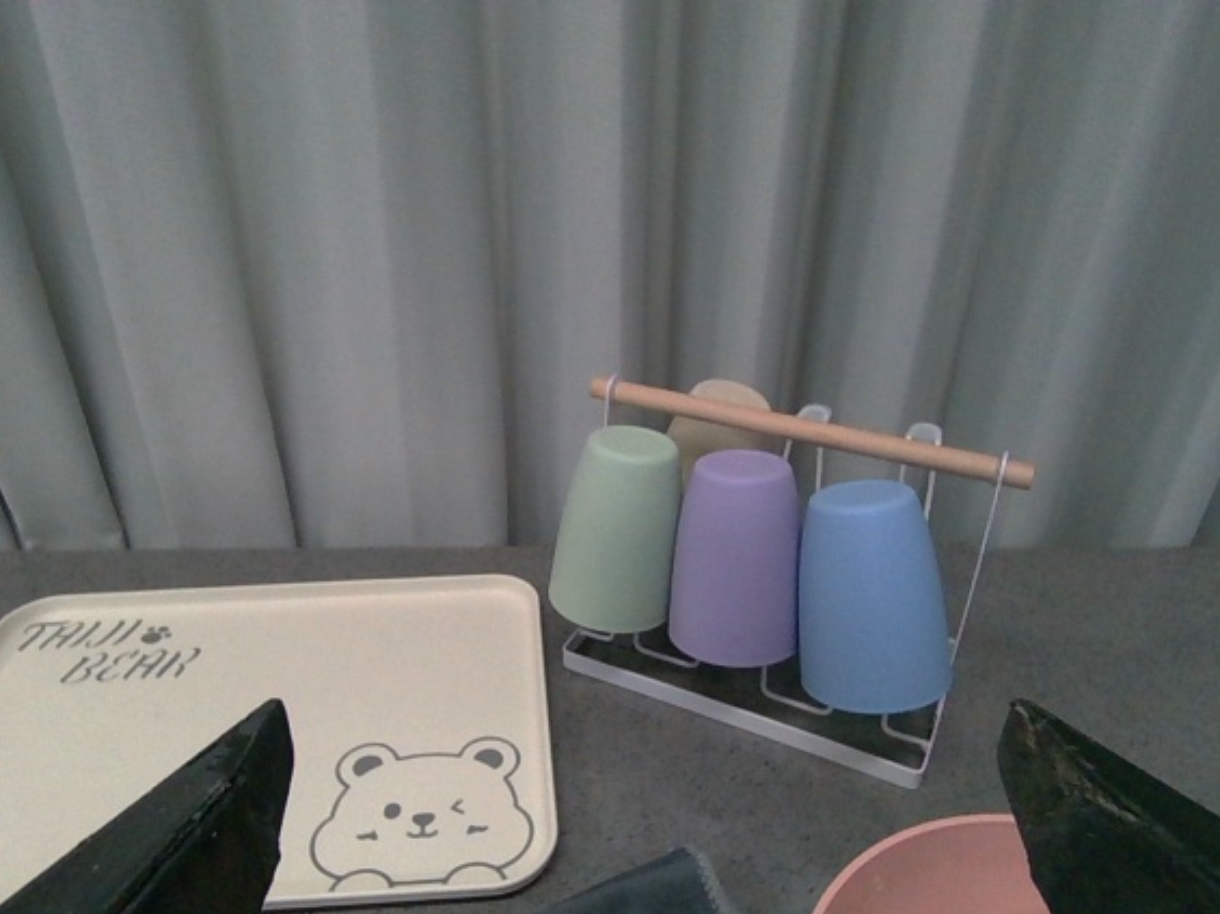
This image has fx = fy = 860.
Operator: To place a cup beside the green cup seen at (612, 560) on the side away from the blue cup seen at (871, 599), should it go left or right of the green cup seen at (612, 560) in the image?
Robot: left
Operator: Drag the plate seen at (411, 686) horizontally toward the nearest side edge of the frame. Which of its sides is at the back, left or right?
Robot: right
